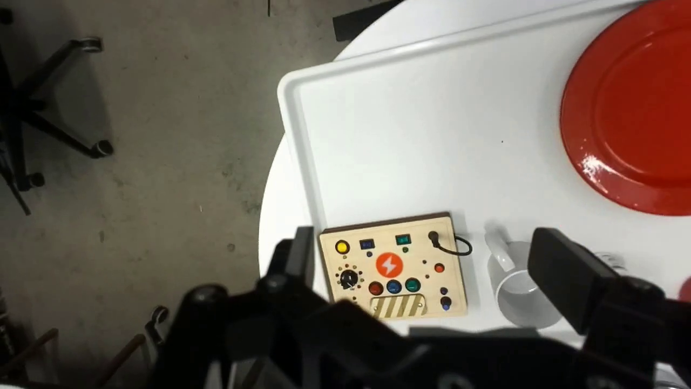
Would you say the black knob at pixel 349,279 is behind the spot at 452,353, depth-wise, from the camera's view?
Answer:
yes
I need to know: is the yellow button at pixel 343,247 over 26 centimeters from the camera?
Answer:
yes
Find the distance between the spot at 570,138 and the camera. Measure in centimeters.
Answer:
Roughly 49.5 centimeters.
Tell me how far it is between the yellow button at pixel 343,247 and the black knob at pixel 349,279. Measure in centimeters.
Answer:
About 5.2 centimeters apart.
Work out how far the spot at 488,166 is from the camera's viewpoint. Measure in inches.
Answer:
That's 21.6 inches.
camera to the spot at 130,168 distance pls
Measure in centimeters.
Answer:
The spot at 130,168 sits about 173.5 centimeters away.
